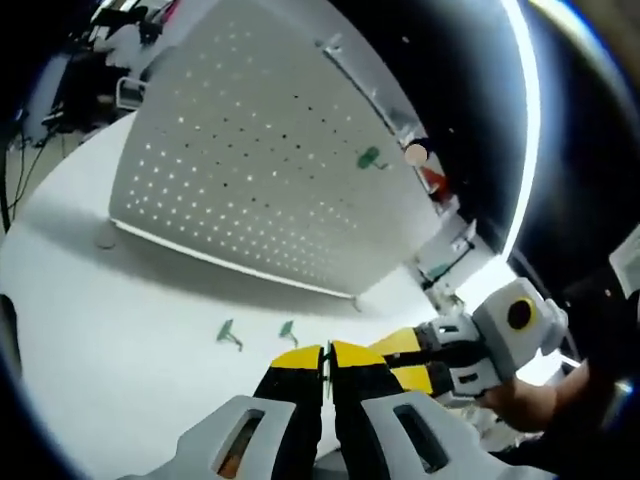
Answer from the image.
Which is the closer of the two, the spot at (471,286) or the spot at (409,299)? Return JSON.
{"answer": "spot at (409,299)"}
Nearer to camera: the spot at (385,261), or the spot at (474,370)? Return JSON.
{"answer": "spot at (474,370)"}
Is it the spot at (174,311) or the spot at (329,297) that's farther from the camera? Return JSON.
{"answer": "spot at (329,297)"}
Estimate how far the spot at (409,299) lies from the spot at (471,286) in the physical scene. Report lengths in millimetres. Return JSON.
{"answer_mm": 4238}
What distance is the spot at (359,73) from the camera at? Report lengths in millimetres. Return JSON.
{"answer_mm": 2123}
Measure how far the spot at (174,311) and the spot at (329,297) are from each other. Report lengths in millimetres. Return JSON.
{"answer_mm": 418}
